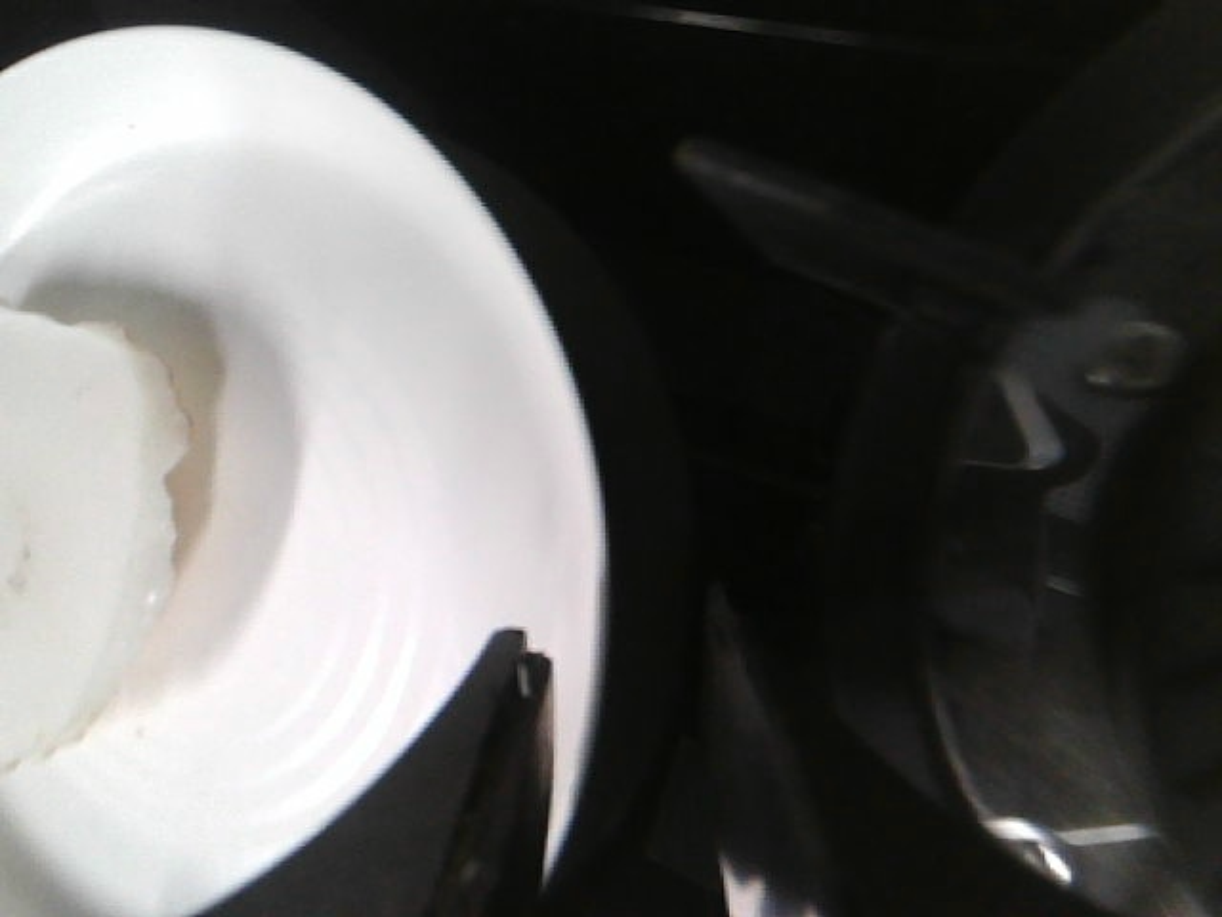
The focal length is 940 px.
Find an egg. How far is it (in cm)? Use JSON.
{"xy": [90, 419], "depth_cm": 16.3}
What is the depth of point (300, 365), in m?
0.168
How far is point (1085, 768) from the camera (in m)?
0.125
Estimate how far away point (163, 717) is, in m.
0.181
